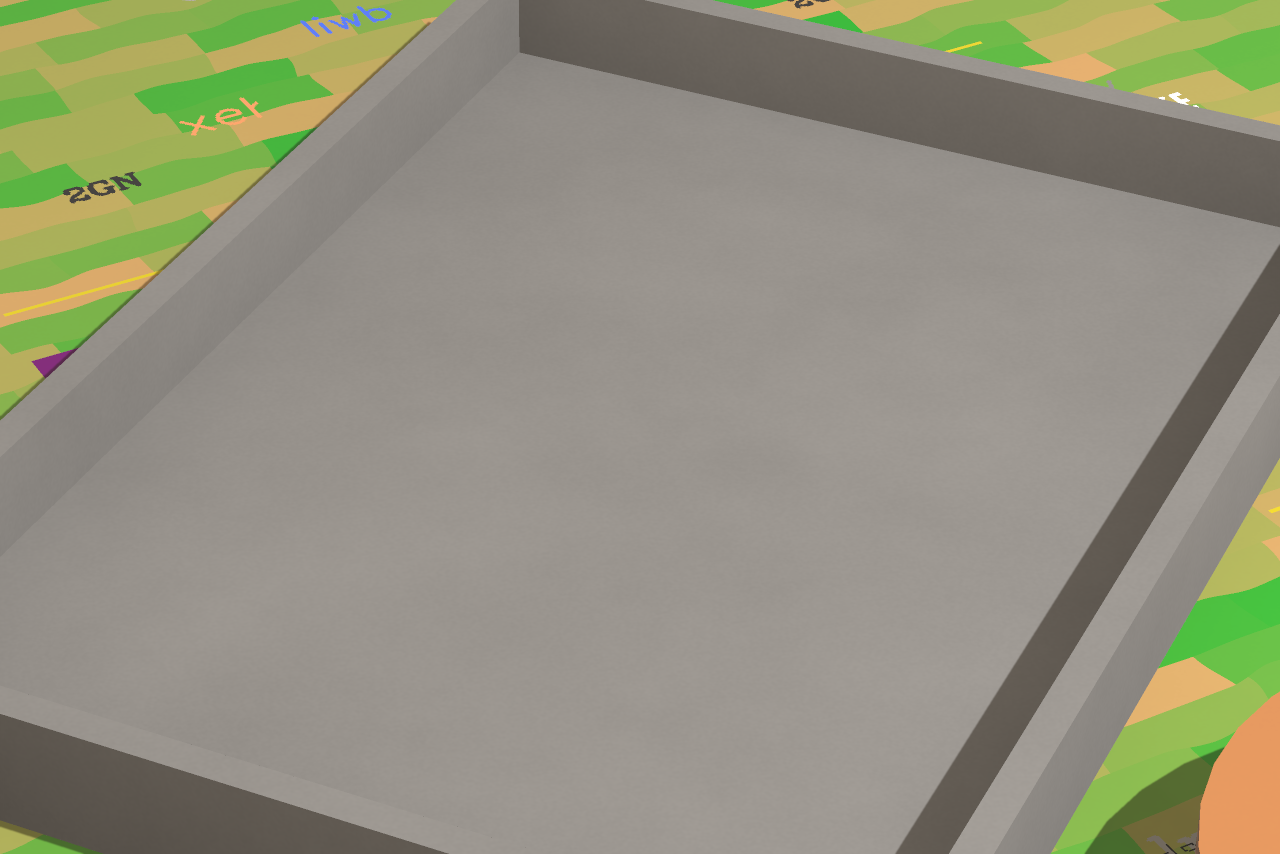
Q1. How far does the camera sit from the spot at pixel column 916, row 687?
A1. 60.3 centimeters.

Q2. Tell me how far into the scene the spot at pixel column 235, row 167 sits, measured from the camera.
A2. 74.1 centimeters.

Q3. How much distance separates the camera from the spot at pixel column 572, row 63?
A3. 76.9 centimeters.

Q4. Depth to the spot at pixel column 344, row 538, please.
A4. 63.5 centimeters.

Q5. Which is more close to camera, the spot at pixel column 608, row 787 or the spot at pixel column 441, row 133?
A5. The spot at pixel column 608, row 787.

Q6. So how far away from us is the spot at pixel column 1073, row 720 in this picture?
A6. 56.7 centimeters.

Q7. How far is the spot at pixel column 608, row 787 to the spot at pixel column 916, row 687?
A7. 5.4 centimeters.

